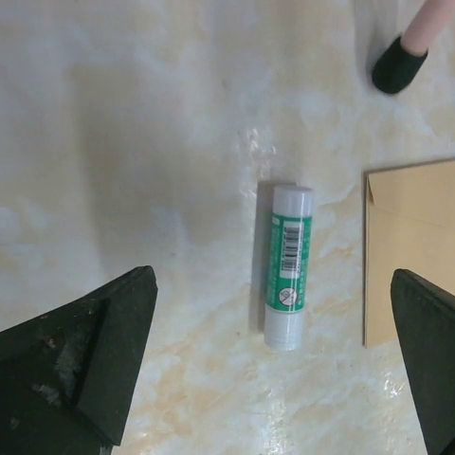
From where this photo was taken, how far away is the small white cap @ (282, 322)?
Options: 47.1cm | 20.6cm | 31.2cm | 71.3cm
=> 20.6cm
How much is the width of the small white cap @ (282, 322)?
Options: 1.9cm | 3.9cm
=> 1.9cm
